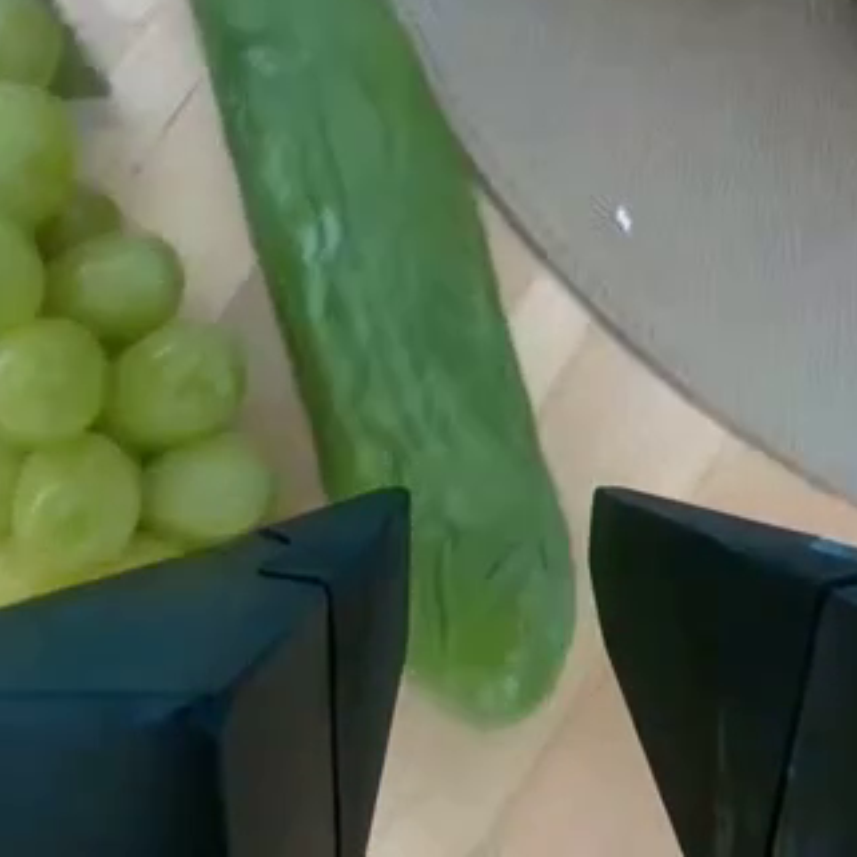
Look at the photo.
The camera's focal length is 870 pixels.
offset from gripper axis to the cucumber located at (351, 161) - 0.9 inches left, 1.7 inches up
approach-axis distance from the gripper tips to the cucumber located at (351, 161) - 1.6 inches
